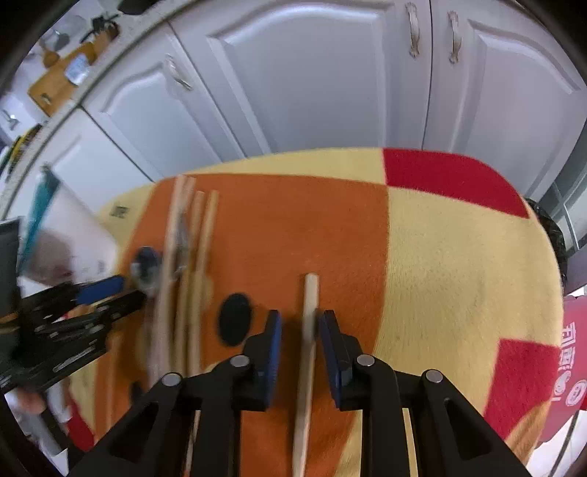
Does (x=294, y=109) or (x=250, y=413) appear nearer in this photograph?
(x=250, y=413)

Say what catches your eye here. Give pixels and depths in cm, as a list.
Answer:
- patterned cloth (459, 257): 11.8 cm

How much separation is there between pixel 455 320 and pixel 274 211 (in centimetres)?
14.5

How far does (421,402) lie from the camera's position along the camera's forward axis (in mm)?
60

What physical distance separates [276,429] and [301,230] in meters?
0.13

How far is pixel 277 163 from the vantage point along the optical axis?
18.8cm

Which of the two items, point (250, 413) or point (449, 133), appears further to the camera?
point (449, 133)

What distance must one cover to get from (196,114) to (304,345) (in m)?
0.56

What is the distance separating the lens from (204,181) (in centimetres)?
20.7

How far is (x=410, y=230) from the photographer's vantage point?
0.440 ft

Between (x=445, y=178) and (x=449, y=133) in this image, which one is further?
(x=449, y=133)

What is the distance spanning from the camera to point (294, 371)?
0.393 ft

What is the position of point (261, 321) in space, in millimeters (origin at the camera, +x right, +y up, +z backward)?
(-21, -38, -137)

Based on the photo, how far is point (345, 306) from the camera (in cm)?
12.8

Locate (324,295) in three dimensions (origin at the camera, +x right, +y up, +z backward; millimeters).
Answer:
(17, -21, -133)

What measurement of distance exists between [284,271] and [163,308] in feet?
0.33

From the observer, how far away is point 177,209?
189mm

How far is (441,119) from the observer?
1.036 ft
